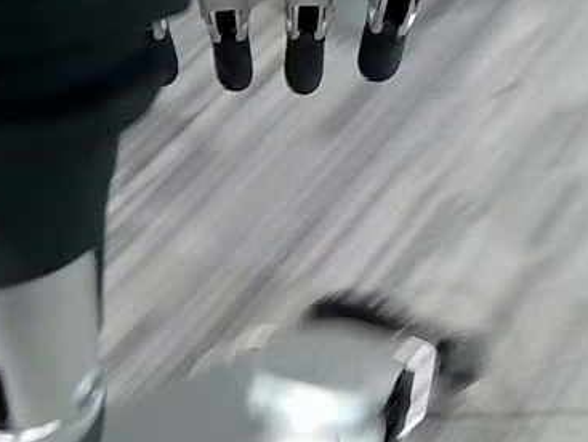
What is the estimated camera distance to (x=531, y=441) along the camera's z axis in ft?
1.743

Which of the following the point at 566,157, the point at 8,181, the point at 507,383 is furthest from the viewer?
the point at 566,157

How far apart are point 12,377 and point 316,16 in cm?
15.6

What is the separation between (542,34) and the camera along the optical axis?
25.63 inches

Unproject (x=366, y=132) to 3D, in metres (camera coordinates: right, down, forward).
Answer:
(0.088, -0.110, 0.624)

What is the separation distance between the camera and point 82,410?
0.083 meters

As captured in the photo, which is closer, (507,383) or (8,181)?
(8,181)

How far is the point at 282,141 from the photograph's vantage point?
626 mm

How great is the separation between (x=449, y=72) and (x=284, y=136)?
222mm

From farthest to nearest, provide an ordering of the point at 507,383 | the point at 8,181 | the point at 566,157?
the point at 566,157
the point at 507,383
the point at 8,181

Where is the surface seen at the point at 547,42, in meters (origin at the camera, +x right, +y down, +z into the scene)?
(0.316, -0.225, 0.648)

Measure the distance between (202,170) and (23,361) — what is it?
0.563m

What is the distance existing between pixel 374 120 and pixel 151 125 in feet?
0.929

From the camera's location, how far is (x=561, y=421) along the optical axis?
535 millimetres

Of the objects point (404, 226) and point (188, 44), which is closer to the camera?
point (404, 226)

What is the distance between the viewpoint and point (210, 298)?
1.894ft

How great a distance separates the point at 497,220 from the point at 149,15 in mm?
584

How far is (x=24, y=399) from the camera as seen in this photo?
0.072m

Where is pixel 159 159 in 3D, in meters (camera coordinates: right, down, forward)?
(-0.171, -0.078, 0.625)

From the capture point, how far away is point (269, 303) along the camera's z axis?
0.574 m

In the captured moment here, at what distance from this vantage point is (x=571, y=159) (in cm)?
60.8

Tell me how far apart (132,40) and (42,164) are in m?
0.019
